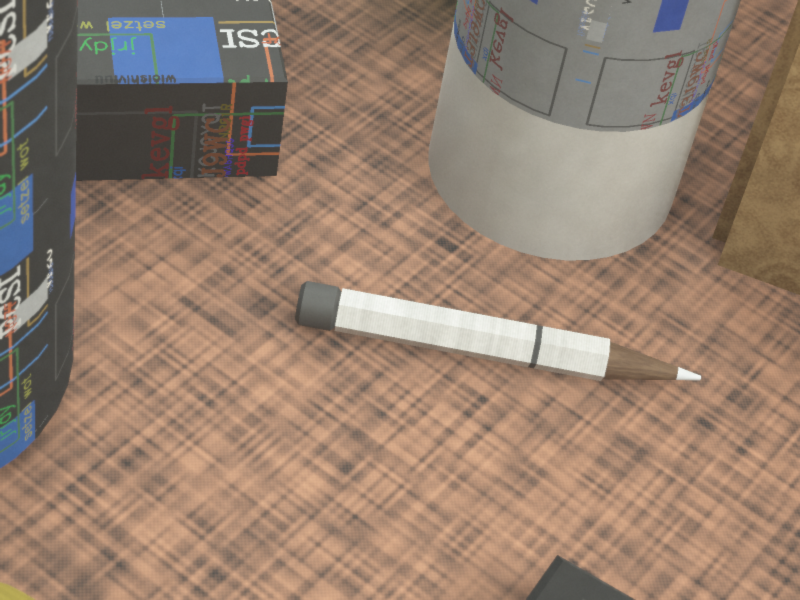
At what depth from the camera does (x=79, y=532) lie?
36.3 cm

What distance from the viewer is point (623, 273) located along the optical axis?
432 millimetres

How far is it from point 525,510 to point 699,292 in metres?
0.08

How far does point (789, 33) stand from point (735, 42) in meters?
0.10

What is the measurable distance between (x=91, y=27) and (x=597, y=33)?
4.52 inches

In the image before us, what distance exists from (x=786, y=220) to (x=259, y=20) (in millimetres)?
128

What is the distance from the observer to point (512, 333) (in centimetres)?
40.2

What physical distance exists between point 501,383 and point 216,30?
10.3cm

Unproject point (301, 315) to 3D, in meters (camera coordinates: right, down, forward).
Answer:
(-0.021, 0.003, 0.401)

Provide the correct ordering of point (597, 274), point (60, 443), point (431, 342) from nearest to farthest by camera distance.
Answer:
point (60, 443), point (431, 342), point (597, 274)

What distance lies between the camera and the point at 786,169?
412 millimetres

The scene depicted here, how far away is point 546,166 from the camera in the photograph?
0.41 metres

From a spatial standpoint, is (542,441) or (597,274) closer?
(542,441)

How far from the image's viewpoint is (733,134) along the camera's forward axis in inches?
18.54

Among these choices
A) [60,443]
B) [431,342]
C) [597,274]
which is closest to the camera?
[60,443]

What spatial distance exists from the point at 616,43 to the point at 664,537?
0.333 ft

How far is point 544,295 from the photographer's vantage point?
16.67 inches

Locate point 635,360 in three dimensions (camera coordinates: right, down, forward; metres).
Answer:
(0.051, 0.013, 0.403)

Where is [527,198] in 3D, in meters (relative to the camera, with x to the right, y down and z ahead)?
(0.029, -0.023, 0.420)

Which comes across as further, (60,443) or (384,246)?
(384,246)

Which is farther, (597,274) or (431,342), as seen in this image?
(597,274)

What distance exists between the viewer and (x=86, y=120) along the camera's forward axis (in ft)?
1.36

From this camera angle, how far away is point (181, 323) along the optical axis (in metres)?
0.40
